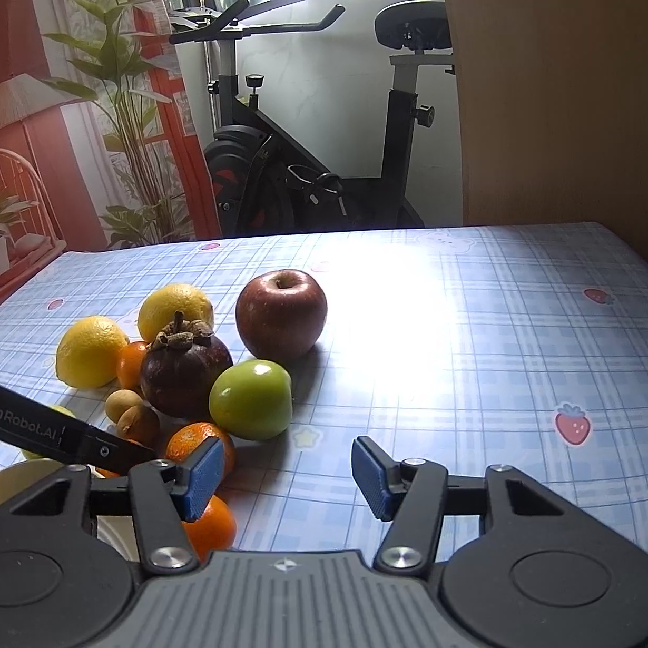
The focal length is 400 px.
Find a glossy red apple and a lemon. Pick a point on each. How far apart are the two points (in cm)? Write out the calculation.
Glossy red apple: at (281, 310), depth ≈ 25.5 cm
Lemon: at (90, 345), depth ≈ 27.9 cm
Offset in the image plane ≈ 14.7 cm
Depth offset = 27.9 − 25.5 = 2.4 cm
Total distance = √(offset in the image plane² + depth offset²) = √(14.7² + 2.4²) = 14.9 cm
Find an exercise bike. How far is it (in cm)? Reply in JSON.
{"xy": [272, 186], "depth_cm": 116.6}
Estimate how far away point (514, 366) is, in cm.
23.6
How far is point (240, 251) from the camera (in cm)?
47.5
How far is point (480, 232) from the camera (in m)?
0.406
